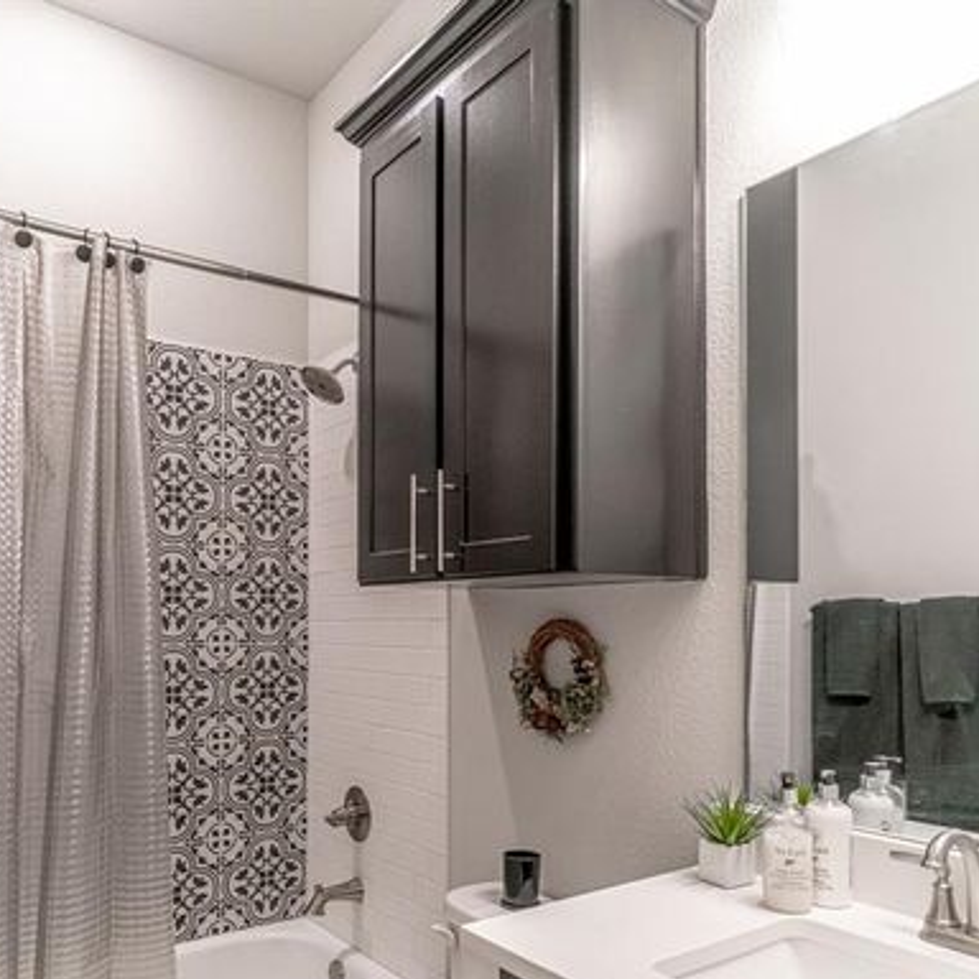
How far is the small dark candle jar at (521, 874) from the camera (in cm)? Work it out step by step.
Edges: (521, 848), (520, 908)
True size ≈ 10.9 cm
Size in pixels = √((521 - 520)² + (908 - 848)²) = 60 px
Focal length ≈ 890 px
Depth = focal length · true size / size in pixels = 890 · 10.9 / 60 = 161.7 cm
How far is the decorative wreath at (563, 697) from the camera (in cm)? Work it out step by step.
Edges: (559, 616), (559, 741)
True size ≈ 24.3 cm
Size in pixels = 741 - 616 = 125 px
Depth = focal length · true size / size in pixels = 890 · 24.3 / 125 = 173.0 cm
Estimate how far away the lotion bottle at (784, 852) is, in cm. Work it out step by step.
Edges: (785, 773), (789, 914)
True size ≈ 18.6 cm
Size in pixels = √((789 - 785)² + (914 - 773)²) = 141 px
Depth = focal length · true size / size in pixels = 890 · 18.6 / 141 = 117.4 cm
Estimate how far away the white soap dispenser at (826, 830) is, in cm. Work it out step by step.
Edges: (828, 769), (828, 907)
True size ≈ 18.3 cm
Size in pixels = 907 - 769 = 138 px
Depth = focal length · true size / size in pixels = 890 · 18.3 / 138 = 118.0 cm
